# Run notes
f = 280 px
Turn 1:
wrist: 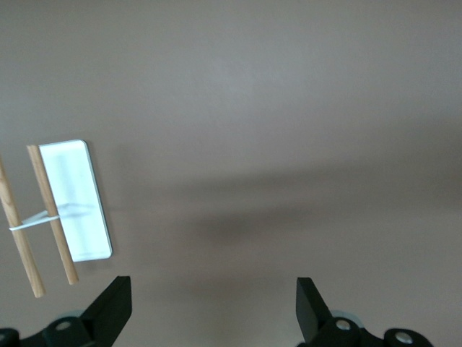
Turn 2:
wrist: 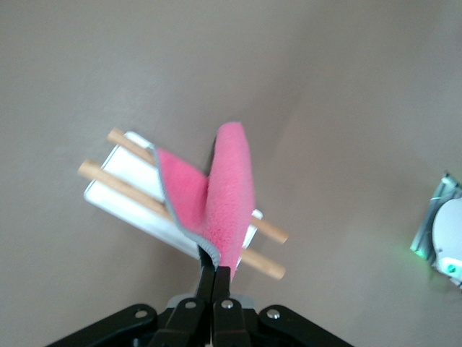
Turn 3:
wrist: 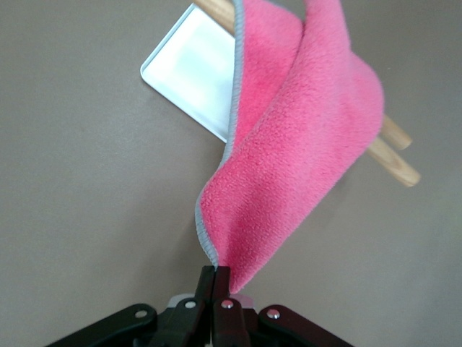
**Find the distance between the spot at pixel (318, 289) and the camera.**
Approximately 338mm.

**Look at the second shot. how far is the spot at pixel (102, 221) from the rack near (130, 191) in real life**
Approximately 120mm.

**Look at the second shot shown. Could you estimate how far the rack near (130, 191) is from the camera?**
Approximately 288mm.

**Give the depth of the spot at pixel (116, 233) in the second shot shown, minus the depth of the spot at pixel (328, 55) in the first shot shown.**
-103mm.

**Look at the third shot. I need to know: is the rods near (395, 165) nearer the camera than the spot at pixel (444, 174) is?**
Yep.

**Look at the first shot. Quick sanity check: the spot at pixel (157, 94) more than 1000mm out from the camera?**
Nope.

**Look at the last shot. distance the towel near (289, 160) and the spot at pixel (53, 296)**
Approximately 261mm.

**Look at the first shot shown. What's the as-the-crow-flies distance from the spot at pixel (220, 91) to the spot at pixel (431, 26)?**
Approximately 371mm.

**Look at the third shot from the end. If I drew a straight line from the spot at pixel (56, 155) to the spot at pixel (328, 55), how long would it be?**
Approximately 535mm.

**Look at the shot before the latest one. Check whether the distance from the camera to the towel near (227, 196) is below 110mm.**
Nope.

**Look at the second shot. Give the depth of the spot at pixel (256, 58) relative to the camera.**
Approximately 462mm.

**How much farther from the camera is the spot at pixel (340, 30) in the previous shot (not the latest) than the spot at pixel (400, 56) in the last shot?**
151mm.

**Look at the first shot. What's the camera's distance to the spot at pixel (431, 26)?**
Approximately 466mm.

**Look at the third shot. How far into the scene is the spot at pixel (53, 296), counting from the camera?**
Approximately 264mm.

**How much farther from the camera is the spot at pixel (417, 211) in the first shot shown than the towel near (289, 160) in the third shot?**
380mm.

